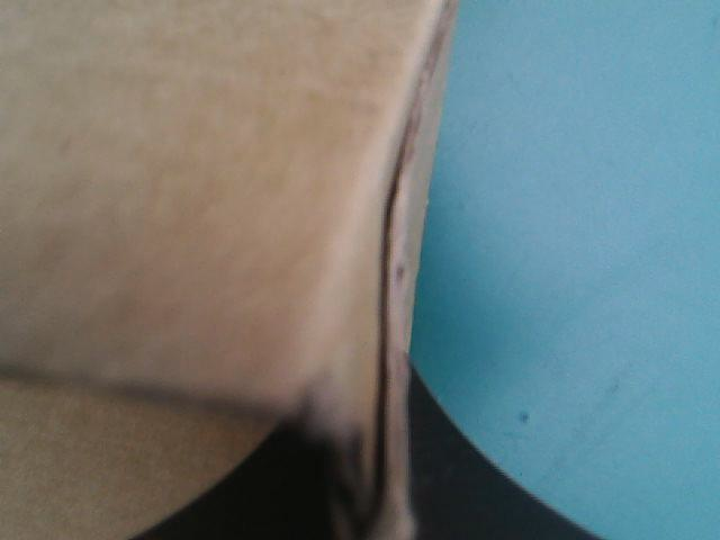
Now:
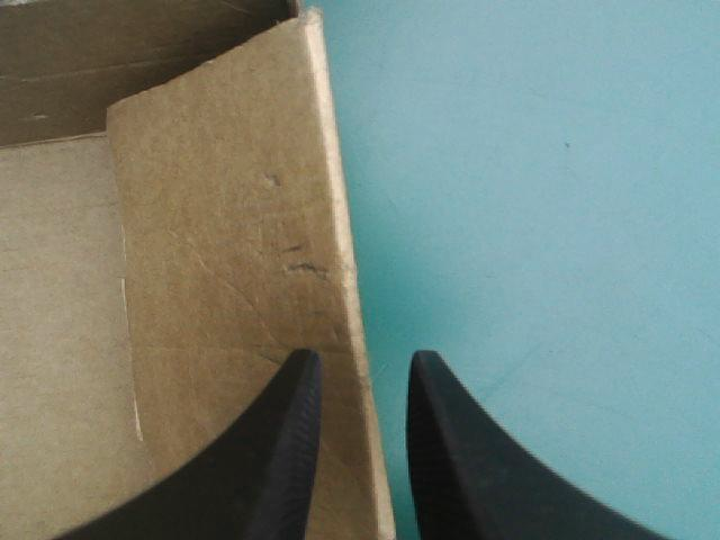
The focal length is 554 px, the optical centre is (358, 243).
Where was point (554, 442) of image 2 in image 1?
[685, 335]
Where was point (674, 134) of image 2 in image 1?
out of view
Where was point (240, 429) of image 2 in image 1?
on the gripper
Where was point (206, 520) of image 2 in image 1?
on the gripper
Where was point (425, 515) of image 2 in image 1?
on the gripper
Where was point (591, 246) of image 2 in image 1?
out of view
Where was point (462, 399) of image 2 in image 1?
on the gripper
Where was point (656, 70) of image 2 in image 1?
out of view
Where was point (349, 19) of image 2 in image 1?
out of view
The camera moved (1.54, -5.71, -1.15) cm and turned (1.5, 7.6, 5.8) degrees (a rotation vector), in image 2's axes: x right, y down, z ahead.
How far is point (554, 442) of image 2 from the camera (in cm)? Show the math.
Same point in image 1: (685, 335)
Lens distortion: small
Corrected for the turn = (685, 335) rotated by (-1.5, -7.6, -5.8) degrees = (601, 315)
Parallax in y = 315 - 442 = -127 px
Pixels from centre = 315 - 243 = 72 px
Depth = (focal length × move down - pixels from centre × move ahead) / parallax = (554 × (-5.71) - 72 × (-1.15)) / (-127) = (-3163.34 - (-82.8)) / (-127) = -3080.54 / (-127) = 24.3 cm
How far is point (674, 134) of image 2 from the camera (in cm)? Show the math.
Same point in image 1: out of view, so can't triangulate
Depth by eye ≈ 24.3 cm
